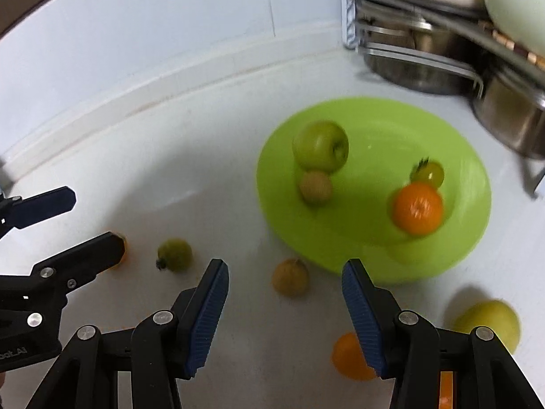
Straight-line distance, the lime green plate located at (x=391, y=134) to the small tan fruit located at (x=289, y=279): 195 mm.
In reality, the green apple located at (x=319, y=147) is 49 mm wide.
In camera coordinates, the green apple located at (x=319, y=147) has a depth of 224 mm.
